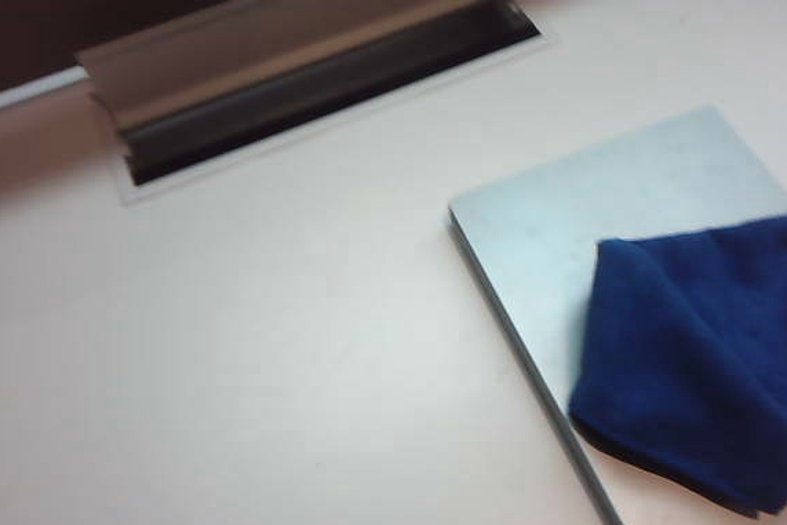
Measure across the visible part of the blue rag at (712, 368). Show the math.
Real size ~ 17.7 cm
Edges: (712, 229), (712, 499)
Size in the image = 499 - 229 = 270 px
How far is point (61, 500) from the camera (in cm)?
39.5
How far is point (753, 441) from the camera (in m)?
0.332
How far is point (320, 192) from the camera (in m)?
0.503
